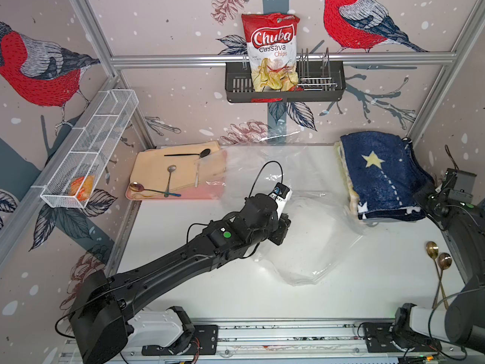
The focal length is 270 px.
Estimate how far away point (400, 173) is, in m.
0.910
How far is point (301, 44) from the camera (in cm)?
93.0
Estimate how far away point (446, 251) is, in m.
0.915
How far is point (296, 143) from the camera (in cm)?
125.2
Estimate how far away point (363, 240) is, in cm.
82.8
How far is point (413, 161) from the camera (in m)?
1.000
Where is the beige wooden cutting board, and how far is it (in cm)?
(195, 163), 116.7 cm
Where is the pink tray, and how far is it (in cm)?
(194, 170), 114.6 cm
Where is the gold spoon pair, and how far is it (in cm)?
(431, 248), 89.9 cm
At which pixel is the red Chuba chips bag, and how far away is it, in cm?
(271, 46), 83.2 cm
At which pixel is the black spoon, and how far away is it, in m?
(204, 152), 1.206 m
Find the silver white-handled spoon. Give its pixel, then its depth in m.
(199, 159), 1.170 m
